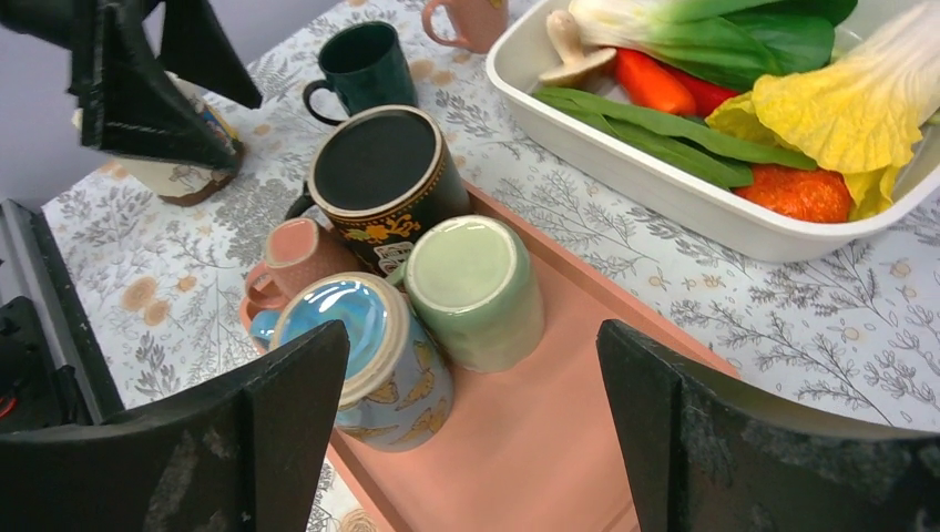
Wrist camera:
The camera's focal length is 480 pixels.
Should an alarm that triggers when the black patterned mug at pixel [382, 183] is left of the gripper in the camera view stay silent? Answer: No.
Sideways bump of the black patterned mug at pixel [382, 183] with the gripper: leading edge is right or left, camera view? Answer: Left.
